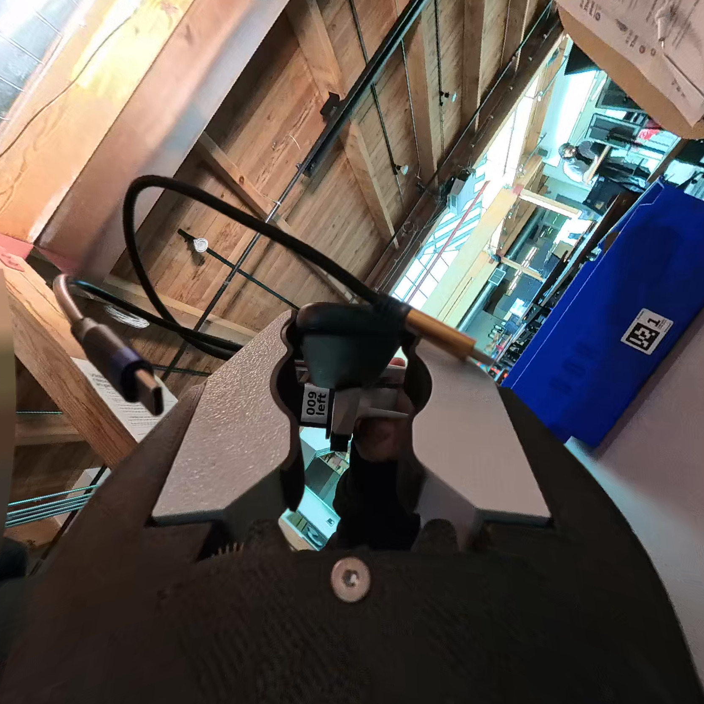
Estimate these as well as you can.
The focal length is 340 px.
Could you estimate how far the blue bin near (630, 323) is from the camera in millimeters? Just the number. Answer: 357
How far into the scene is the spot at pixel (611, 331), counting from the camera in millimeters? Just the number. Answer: 362
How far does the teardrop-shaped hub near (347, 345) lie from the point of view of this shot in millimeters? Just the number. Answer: 130
